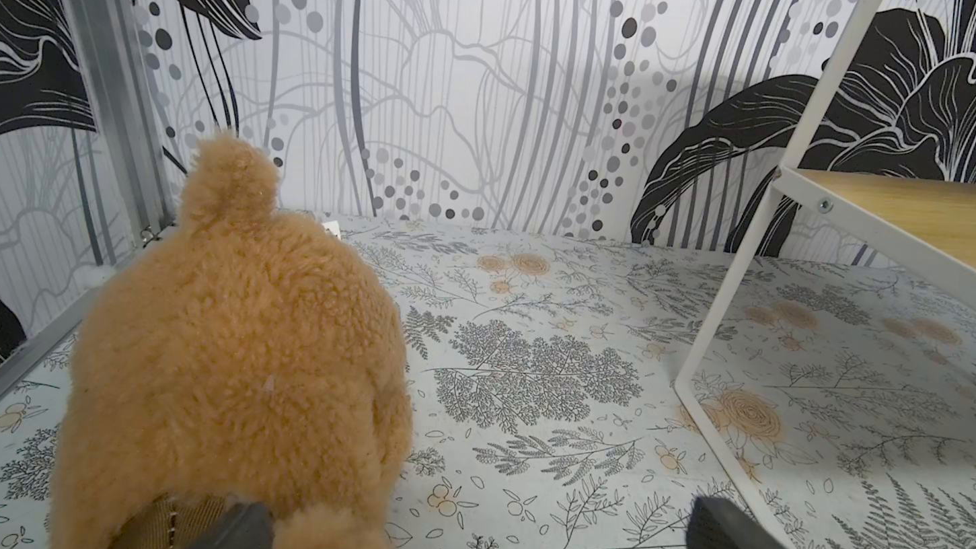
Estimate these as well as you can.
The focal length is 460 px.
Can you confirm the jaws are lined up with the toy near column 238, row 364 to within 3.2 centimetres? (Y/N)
N.
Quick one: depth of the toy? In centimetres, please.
~14.9 centimetres.
